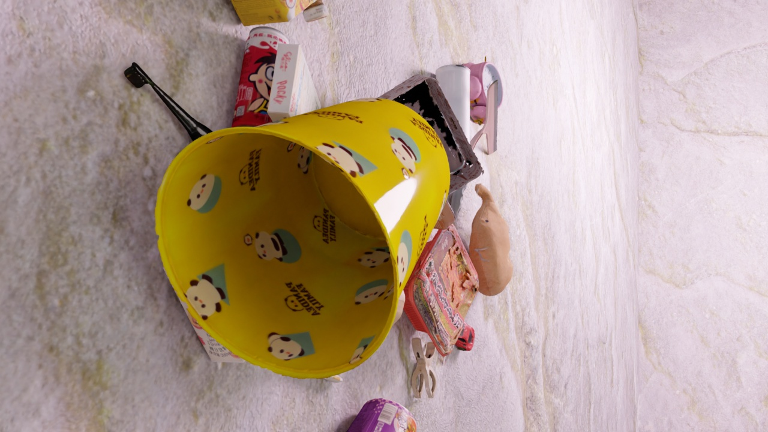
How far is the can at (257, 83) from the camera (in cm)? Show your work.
Edge pixels: (271, 27), (248, 126)
Real size across the view: about 12.1 cm
Size in pixels = sqrt((271 - 248)^2 + (126 - 27)^2) = 102 px
Focal length: about 550 px
Depth = focal length * real size / size in pixels = 550 * 12.1 / 102 = 65.2 cm
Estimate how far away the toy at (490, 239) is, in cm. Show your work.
Edge pixels: (480, 183), (492, 296)
Real size across the view: about 22.8 cm
Size in pixels = sqrt((492 - 480)^2 + (296 - 183)^2) = 114 px
Depth = focal length * real size / size in pixels = 550 * 22.8 / 114 = 110.0 cm
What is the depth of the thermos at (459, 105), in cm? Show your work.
Edge pixels: (466, 67), (466, 138)
Real size across the view: about 13.4 cm
Size in pixels = 138 - 67 = 71 px
Depth = focal length * real size / size in pixels = 550 * 13.4 / 71 = 103.8 cm
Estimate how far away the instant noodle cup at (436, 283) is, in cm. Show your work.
Edge pixels: (452, 225), (441, 356)
Real size across the view: about 22.2 cm
Size in pixels = sqrt((452 - 441)^2 + (356 - 225)^2) = 131 px
Depth = focal length * real size / size in pixels = 550 * 22.2 / 131 = 93.2 cm
